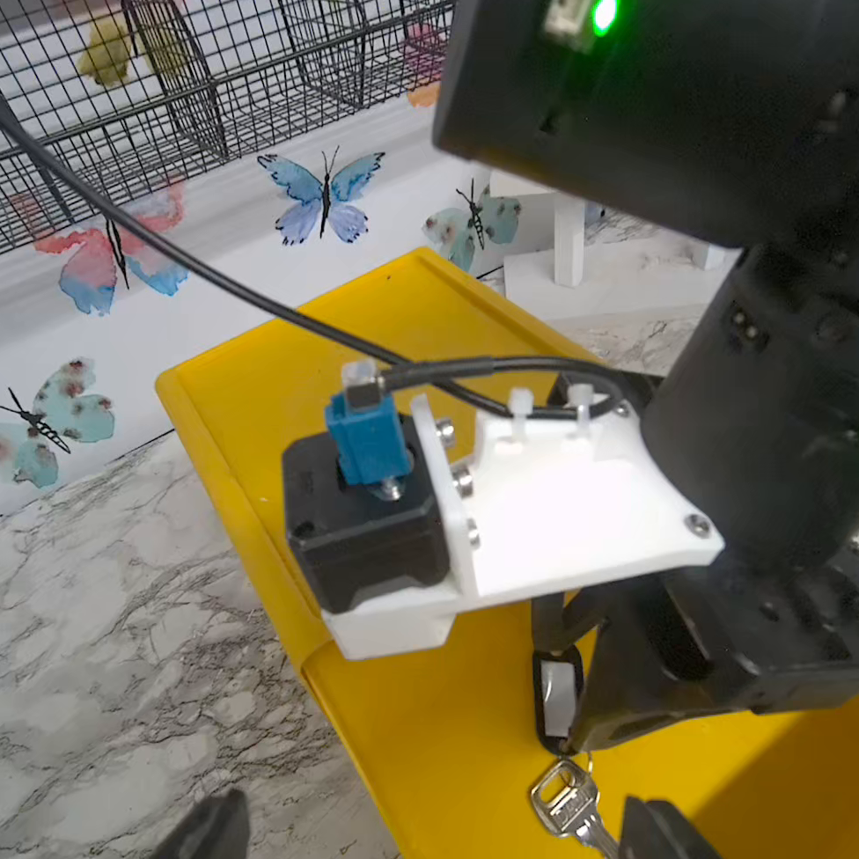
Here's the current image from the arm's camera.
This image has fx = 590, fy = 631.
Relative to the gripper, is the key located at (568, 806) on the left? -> no
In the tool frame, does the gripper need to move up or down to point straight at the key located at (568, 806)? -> down
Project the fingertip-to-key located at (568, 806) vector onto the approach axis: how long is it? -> 9 centimeters
